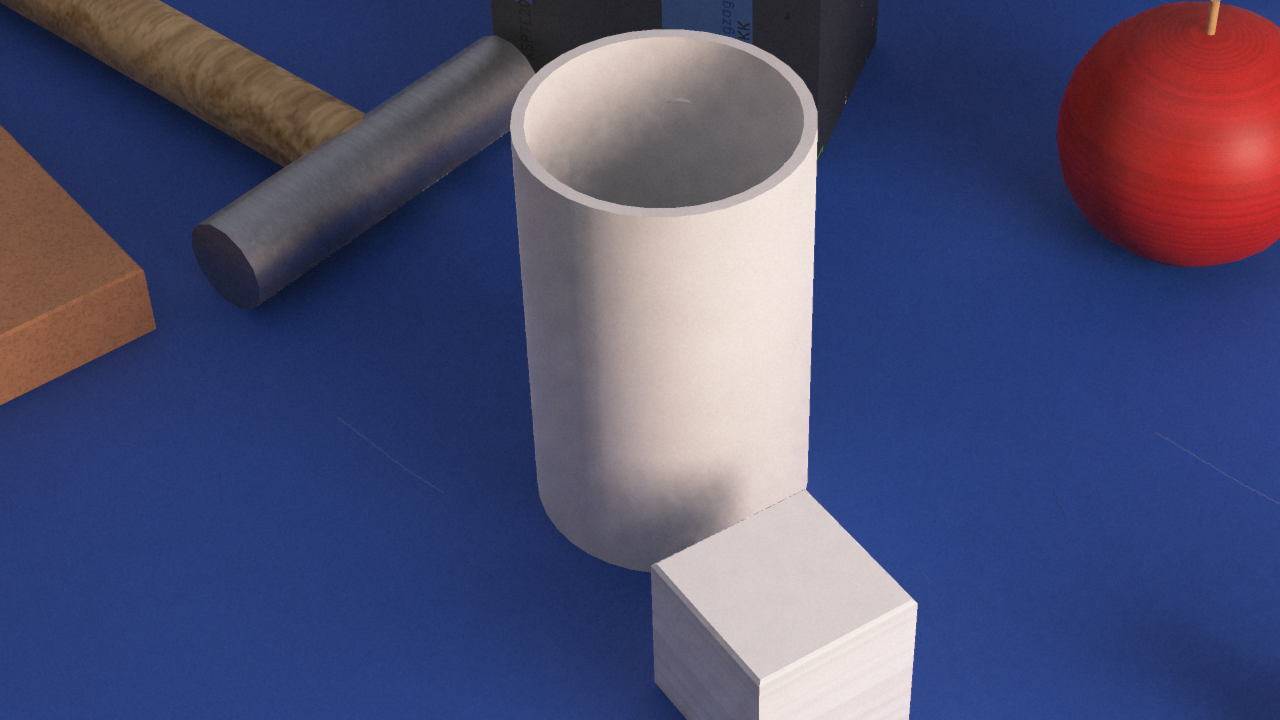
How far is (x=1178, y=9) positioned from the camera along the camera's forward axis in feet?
2.133

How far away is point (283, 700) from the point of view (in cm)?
57.0

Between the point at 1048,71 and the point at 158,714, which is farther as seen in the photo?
the point at 1048,71

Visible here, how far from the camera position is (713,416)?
56.2cm

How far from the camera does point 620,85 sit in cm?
57.5

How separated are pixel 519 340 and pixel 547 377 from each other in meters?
0.087

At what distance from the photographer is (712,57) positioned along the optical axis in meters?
0.569

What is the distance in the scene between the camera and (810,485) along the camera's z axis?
2.022ft

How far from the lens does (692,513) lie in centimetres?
58.2

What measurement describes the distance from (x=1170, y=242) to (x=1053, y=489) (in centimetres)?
7.9

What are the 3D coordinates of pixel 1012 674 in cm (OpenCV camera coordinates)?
(8.6, 7.2, 57.1)

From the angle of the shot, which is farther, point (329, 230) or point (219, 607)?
point (329, 230)

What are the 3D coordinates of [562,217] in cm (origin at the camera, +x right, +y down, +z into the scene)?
(-1.7, -3.1, 53.1)

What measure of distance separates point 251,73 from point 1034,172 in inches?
8.85

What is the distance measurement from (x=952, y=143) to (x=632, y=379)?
19.8cm

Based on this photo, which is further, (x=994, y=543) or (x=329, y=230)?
(x=329, y=230)

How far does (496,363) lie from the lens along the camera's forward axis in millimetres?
652
